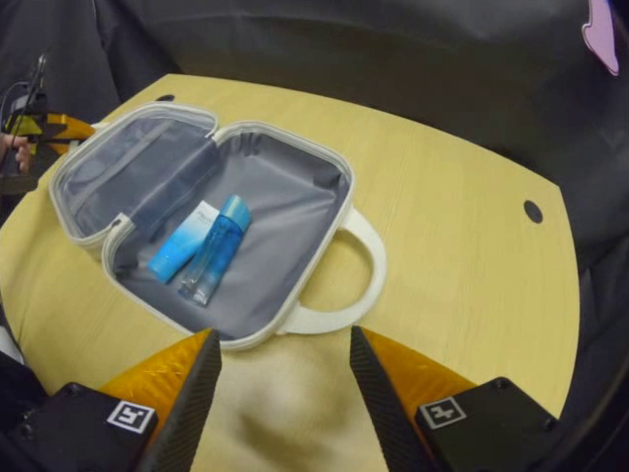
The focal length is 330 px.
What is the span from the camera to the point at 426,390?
0.338 feet

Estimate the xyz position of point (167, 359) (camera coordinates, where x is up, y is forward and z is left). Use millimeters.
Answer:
(-60, 118, 60)

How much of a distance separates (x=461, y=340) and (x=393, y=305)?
0.332 ft

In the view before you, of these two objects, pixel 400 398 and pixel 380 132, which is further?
pixel 380 132

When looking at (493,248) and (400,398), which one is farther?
(493,248)

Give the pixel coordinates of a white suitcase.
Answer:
[334, 184]

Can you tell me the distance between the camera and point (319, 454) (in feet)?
0.873

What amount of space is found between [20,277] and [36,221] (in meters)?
0.120

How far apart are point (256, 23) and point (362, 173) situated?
41.5 centimetres

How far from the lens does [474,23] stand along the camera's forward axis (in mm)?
428

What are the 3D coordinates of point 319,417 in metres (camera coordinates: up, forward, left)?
(-0.215, 0.293, -0.012)

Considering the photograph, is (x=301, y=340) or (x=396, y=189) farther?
(x=396, y=189)

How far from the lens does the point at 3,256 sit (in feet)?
1.163

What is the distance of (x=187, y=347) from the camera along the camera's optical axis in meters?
0.130

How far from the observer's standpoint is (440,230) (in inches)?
17.68

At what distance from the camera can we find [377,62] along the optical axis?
59.2 cm

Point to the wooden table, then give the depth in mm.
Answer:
(462, 268), 409 mm

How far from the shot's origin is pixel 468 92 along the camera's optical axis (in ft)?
1.868

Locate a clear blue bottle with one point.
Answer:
[217, 248]

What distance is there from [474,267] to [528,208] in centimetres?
20.9
